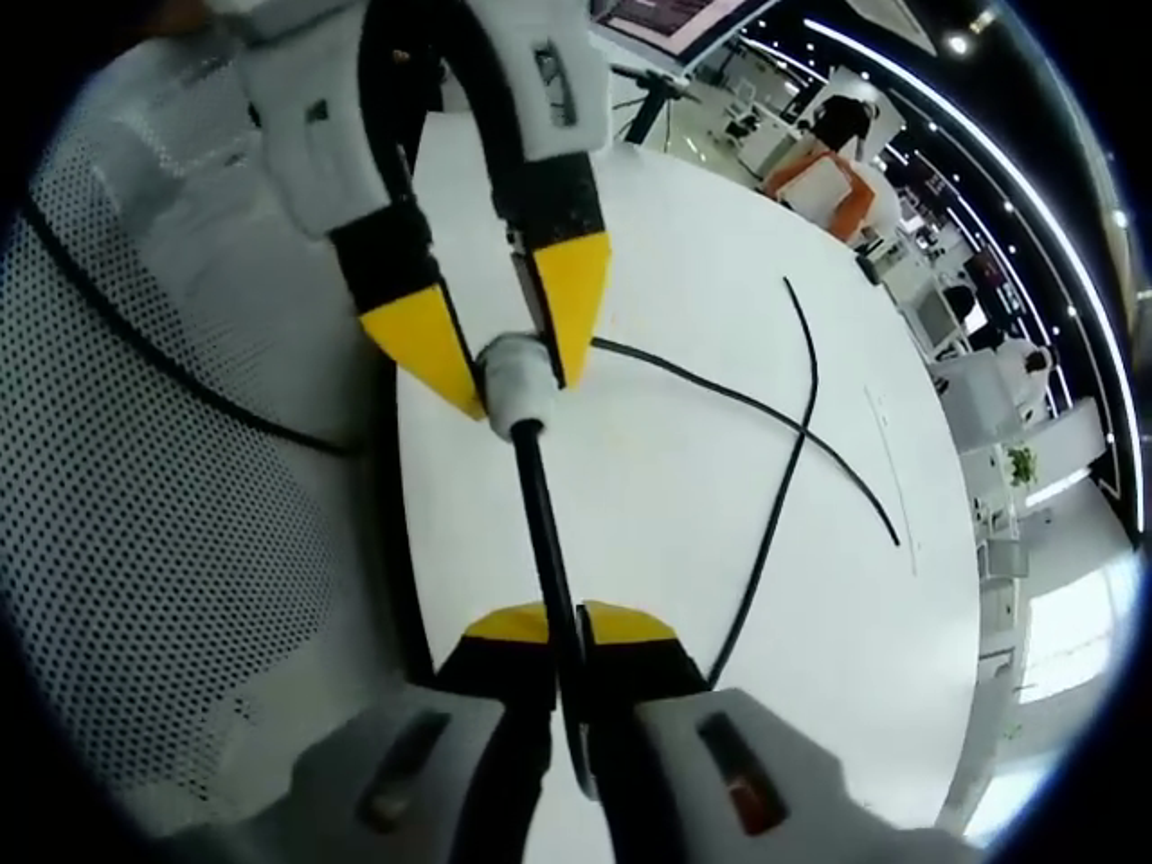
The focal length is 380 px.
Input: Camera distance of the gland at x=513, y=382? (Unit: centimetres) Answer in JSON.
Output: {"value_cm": 9.7}
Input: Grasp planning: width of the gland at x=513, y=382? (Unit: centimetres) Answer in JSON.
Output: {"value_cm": 1.9}
